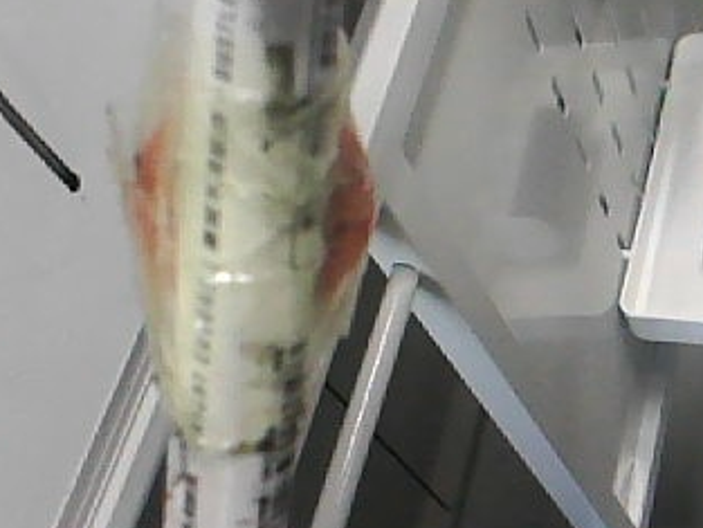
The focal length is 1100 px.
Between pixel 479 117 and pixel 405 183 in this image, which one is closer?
pixel 405 183

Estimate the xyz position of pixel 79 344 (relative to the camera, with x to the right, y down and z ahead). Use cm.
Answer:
(-8.8, 2.6, 35.7)

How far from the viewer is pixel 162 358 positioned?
0.126m

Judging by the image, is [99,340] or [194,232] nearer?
[194,232]

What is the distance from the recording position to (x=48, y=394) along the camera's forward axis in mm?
346

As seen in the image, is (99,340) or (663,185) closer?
(99,340)

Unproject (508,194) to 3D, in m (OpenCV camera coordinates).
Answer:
(0.063, -0.028, 0.447)

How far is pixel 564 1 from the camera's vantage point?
49.5cm

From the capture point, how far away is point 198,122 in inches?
4.35

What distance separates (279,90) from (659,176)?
1.808 feet

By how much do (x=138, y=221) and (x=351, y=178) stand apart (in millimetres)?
28

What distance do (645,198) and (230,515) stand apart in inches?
20.88

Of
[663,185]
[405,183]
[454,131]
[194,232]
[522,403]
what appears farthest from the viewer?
[663,185]

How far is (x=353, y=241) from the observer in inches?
4.85

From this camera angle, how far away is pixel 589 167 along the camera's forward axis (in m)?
0.542

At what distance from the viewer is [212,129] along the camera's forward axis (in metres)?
0.110

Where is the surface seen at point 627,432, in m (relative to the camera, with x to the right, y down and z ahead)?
(0.153, 0.093, 0.614)

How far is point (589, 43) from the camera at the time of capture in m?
0.531

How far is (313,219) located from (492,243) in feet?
1.053

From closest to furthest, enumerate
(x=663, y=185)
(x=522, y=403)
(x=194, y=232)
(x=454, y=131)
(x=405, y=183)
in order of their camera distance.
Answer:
(x=194, y=232) → (x=405, y=183) → (x=454, y=131) → (x=522, y=403) → (x=663, y=185)

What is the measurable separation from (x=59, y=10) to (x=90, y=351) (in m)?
0.111

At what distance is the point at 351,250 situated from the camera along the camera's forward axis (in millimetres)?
123

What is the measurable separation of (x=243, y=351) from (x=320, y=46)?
34 millimetres
